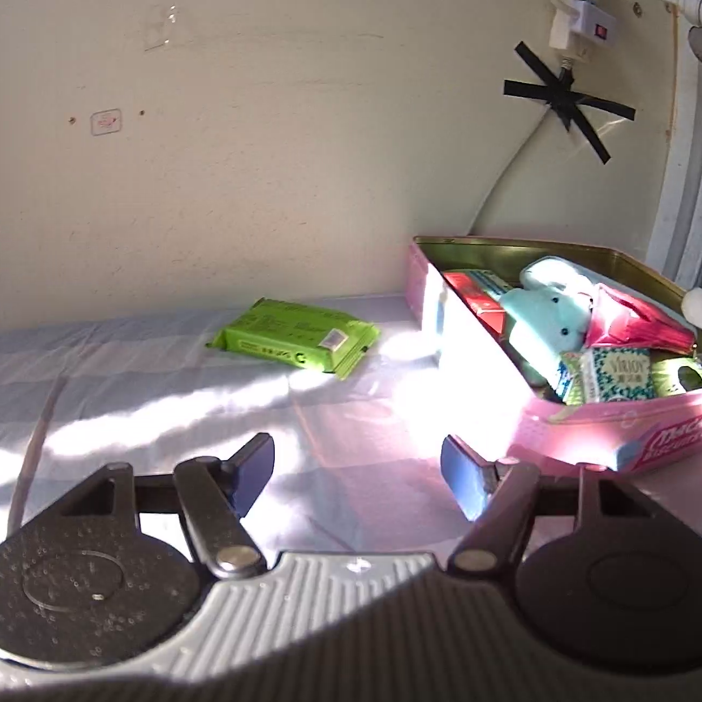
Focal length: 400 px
1. To put the pink box at pixel (496, 413) at the black tape cross, which way in the frame must it move? Answer with up or down.
Up.
2. Determine if the pink box at pixel (496, 413) sits right or left of the green pack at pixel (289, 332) in the picture.
Right.
3. Compared with the green pack, is the pink box at pixel (496, 413) farther from the camera or closer to it?
Closer.
4. Left or right: which way does the black tape cross travel to reach the green pack in this shot?
Left.
5. From the camera's point of view, does the black tape cross need to move closer or farther to get to the pink box at pixel (496, 413)?
Closer.
